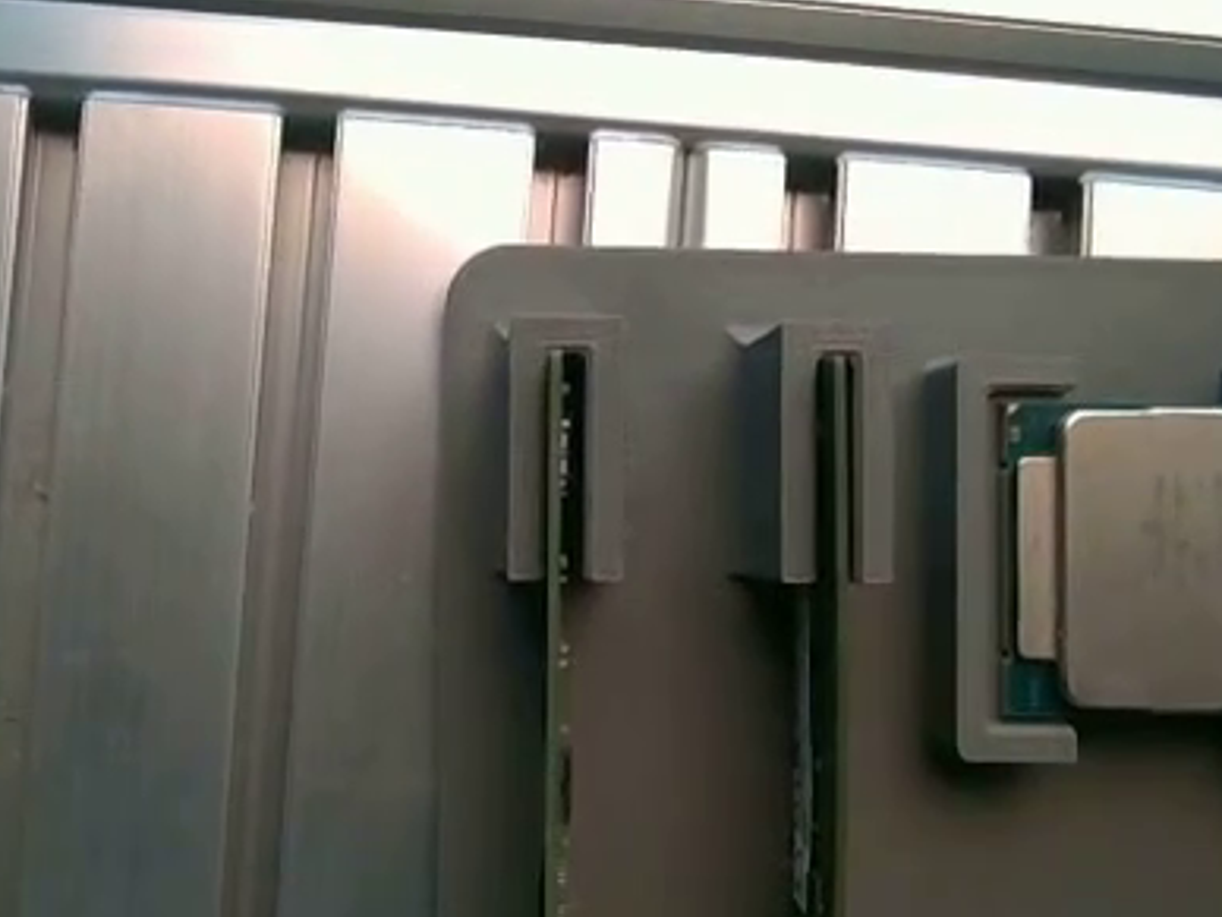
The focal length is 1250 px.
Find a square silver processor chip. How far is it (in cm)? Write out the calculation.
Pixel: (1188, 508)
Edges: (1192, 411), (1192, 710)
Apparent size = 710 - 411 = 299 px
Physical size ≈ 4.2 cm
Depth = focal length · physical size / apparent size = 1250 · 4.2 / 299 = 17.6 cm
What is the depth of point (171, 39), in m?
0.194
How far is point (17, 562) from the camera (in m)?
0.190
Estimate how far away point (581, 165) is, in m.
0.198
